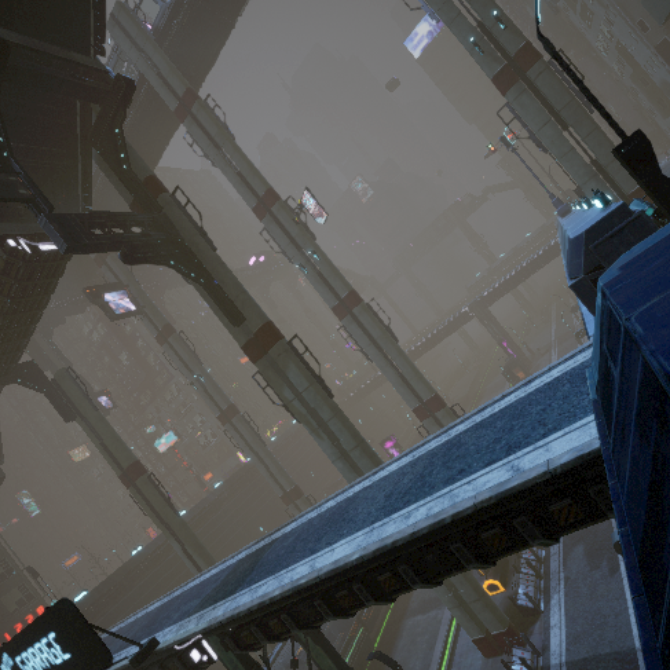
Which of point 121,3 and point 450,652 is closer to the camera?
point 450,652

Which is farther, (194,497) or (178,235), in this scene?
(194,497)

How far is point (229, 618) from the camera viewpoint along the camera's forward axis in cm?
993

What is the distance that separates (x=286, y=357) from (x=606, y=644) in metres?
17.8

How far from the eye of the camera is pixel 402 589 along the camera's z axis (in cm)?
914

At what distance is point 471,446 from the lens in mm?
9109

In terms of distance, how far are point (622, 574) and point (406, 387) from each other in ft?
50.4

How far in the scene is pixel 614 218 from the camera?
10.1m

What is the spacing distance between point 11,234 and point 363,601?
2056 cm

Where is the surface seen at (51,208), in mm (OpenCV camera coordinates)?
(-10379, -4529, 16394)

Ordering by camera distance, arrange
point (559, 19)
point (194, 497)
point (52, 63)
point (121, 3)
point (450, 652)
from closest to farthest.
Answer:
point (52, 63)
point (450, 652)
point (121, 3)
point (559, 19)
point (194, 497)

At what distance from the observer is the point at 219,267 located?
833 inches

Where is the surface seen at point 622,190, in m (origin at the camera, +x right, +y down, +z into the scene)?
(14.51, -7.14, 23.38)

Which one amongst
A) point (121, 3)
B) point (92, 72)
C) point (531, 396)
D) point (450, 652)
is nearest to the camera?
point (531, 396)

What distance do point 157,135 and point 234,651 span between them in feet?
131

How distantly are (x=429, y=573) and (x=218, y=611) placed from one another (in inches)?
245

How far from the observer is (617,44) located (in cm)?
4832

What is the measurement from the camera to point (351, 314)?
30.5 m

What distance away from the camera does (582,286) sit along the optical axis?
34.9ft

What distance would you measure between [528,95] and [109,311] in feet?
105

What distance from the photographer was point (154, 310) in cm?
3855

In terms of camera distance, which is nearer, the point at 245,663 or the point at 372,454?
the point at 245,663

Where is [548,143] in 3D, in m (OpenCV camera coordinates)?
(10.89, -9.62, 23.85)
